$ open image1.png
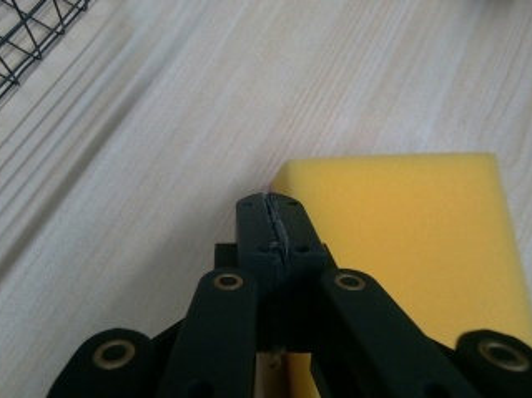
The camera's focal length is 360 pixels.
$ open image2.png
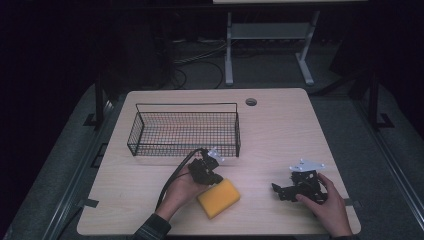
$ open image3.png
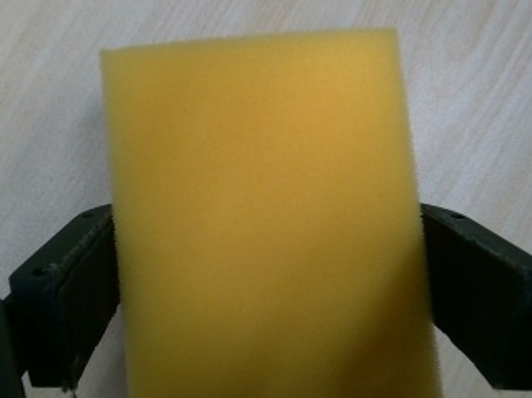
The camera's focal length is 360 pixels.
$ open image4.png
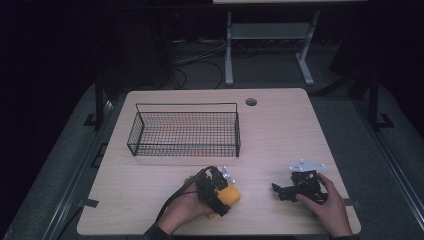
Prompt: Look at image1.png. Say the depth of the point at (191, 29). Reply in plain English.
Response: By my estimate, the point at (191, 29) is 143 millimeters from the camera.

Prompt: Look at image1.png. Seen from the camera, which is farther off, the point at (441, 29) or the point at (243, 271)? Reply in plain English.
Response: In terms of distance to the camera, between the point at (441, 29) and the point at (243, 271) the larger belongs to the point at (441, 29).

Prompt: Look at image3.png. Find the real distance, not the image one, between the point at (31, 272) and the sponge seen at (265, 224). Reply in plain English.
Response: As the crow flies, the point at (31, 272) to the sponge seen at (265, 224) is 44 millimeters.

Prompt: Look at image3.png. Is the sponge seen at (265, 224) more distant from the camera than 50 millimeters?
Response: yes

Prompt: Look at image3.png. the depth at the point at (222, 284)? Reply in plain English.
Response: The image puts the point at (222, 284) at a depth of 74 millimeters.

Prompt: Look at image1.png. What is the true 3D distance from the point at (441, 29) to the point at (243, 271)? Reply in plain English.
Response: The distance separating the point at (441, 29) and the point at (243, 271) is roughly 160 millimeters.

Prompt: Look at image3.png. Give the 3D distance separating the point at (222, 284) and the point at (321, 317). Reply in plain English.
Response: As the crow flies, the point at (222, 284) to the point at (321, 317) is 22 millimeters.

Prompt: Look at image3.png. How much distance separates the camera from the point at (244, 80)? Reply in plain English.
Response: The image puts the point at (244, 80) at a depth of 75 millimeters.

